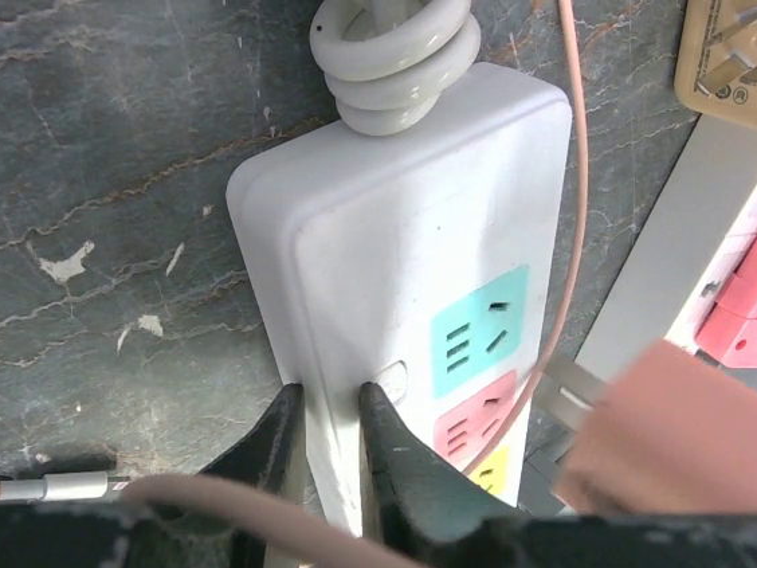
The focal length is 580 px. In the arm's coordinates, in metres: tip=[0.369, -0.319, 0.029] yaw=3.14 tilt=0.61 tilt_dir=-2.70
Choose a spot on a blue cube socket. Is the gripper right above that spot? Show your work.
Blue cube socket: at (475, 328)
Going straight down, the gripper lands at: (329, 396)
Offset right in the image ≈ 0.042 m
Offset up in the image ≈ 0.010 m
Image right, in the arm's axes = (cos(yaw), sin(yaw)) = (cos(3.14), sin(3.14)) = (-1.000, 0.002)
Image up, in the arm's axes = (-sin(yaw), cos(yaw)) = (-0.002, -1.000)
Move = offset right × image right + offset up × image up = 0.042 × (-1.000, 0.002) + 0.010 × (-0.002, -1.000) = (-0.042, -0.010) m
Goal = tip + move = (0.369, -0.319) + (-0.042, -0.010) = (0.327, -0.329) m
Length of the move = √((-0.042)² + (-0.010)²) = 0.043 m
Lined up (within 0.02 m)? 0.043 ≥ 0.02, so no
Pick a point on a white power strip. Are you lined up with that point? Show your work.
White power strip: at (396, 227)
Going straight down, the gripper lands at: (329, 396)
Offset right in the image ≈ 0.012 m
Offset up in the image ≈ 0.049 m
Image right, in the arm's axes = (cos(yaw), sin(yaw)) = (cos(3.14), sin(3.14)) = (-1.000, 0.002)
Image up, in the arm's axes = (-sin(yaw), cos(yaw)) = (-0.002, -1.000)
Move = offset right × image right + offset up × image up = 0.012 × (-1.000, 0.002) + 0.049 × (-0.002, -1.000) = (-0.012, -0.049) m
Goal = tip + move = (0.369, -0.319) + (-0.012, -0.049) = (0.357, -0.368) m
Length of the move = √((-0.012)² + (-0.049)²) = 0.050 m
Lined up (within 0.02 m)? 0.050 ≥ 0.02, so no
